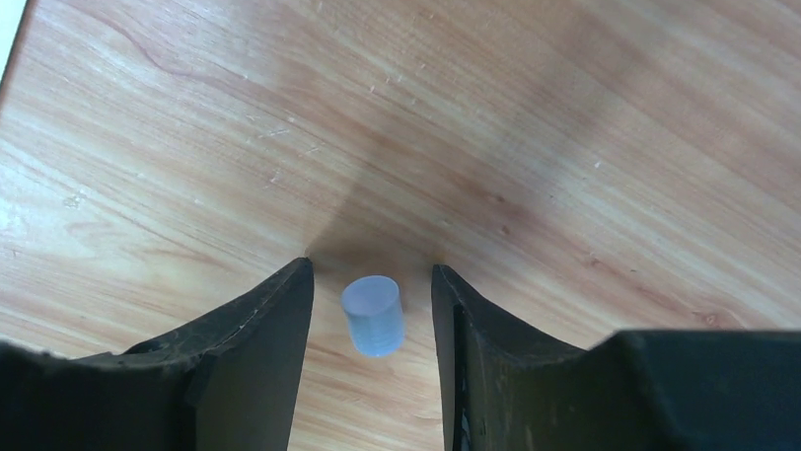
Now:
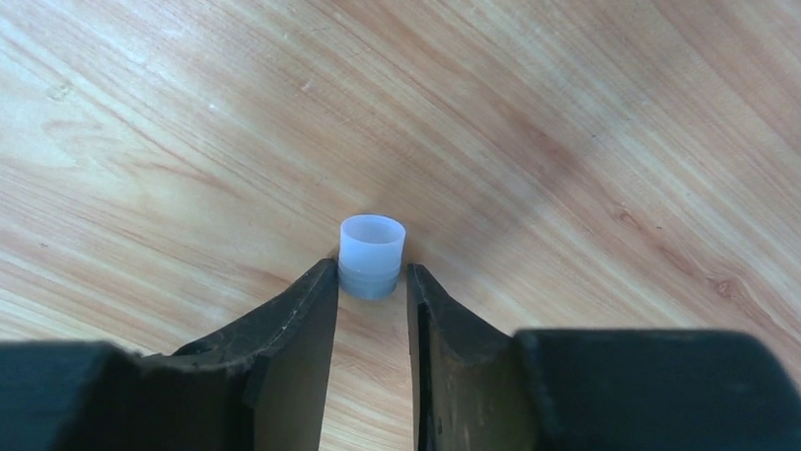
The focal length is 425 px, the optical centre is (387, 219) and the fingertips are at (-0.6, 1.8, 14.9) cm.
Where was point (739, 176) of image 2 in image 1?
[710, 219]
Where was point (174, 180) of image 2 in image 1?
[176, 261]
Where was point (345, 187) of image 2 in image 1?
[324, 256]
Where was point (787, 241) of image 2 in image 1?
[774, 274]
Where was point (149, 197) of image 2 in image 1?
[159, 276]
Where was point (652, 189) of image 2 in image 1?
[620, 238]
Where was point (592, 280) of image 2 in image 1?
[572, 320]
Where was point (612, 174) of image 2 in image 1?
[576, 227]
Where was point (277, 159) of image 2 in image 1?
[260, 238]
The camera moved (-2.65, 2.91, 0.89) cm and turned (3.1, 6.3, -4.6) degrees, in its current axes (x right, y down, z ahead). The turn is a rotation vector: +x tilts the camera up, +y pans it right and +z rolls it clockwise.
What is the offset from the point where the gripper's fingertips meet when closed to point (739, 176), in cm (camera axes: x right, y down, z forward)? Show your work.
Same point in image 1: (710, 219)
Lens distortion: small
With the camera's turn undone = (710, 219) rotated by (-3.1, -6.3, 4.6) degrees = (641, 264)
Disparity in x = 641 - 739 = -98 px
Pixels from centre = 641 - 387 = 254 px
Depth = (focal length * move right - pixels from centre * move ahead) / disparity = (425 * (-2.65) - 254 * 0.89) / (-98) = (-1126.25 - 226.06) / (-98) = -1352.31 / (-98) = 13.8 cm
Right of the camera ≈ 11.6 cm
Down from the camera ≈ -1.4 cm
From the fingertips = (right, down, depth) - fingertips = (11.6, -1.4, 13.8) - (-0.6, 1.8, 14.9) = (12.2, -3.2, -1.1) cm
Between the fingers? no
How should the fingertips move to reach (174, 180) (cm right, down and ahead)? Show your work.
Same point in image 1: (176, 261)
Lens distortion: small
With the camera's turn undone = (176, 261) rotated by (-3.1, -6.3, 4.6) degrees = (109, 268)
Disparity in y = 268 - 180 = 88 px
Pixels from centre = 268 - 219 = 49 px
Depth = (focal length * move down - pixels from centre * move ahead) / disparity = (425 * 2.91 - 49 * 0.89) / 88 = (1236.75 - 43.61) / 88 = 1193.14 / 88 = 13.6 cm
Right of the camera = (x - centre x) * depth / focal length = (174 - 387) * 13.6 / 425 = -6.8 cm
Down from the camera = (y - centre y) * depth / focal length = (180 - 219) * 13.6 / 425 = -1.2 cm
From the fingertips = (right, down, depth) - fingertips = (-6.8, -1.2, 13.6) - (-0.6, 1.8, 14.9) = (-6.2, -3.0, -1.3) cm
Between the fingers? no
